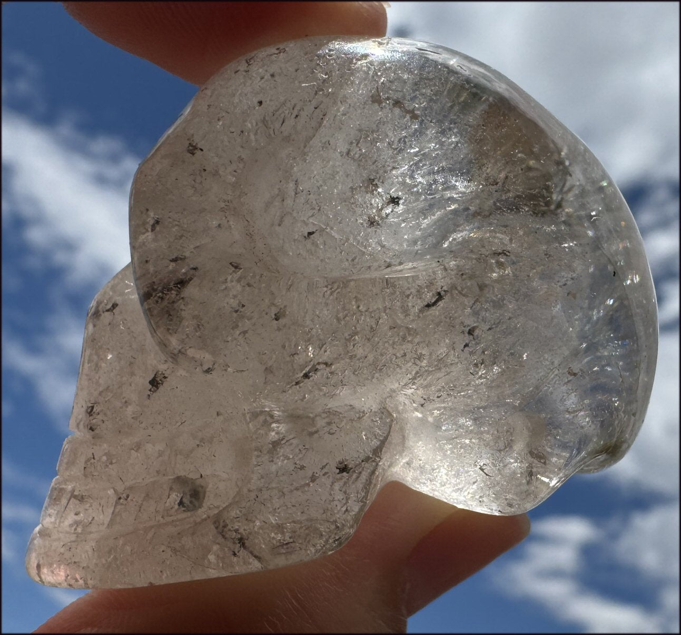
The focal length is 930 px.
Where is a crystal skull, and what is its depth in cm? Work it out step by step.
Position in the image: (346, 319)
Opposite edges: (27, 556), (594, 161)
Size in the image = √((594 − 27)² + (556 − 161)²) = 691 px
Physical size ≈ 5.0 cm
Depth = focal length × physical size / size in the image = 930 × 5.0 / 691 = 6.7 cm
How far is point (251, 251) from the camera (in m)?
0.067
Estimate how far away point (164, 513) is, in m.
0.069
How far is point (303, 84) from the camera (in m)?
0.066
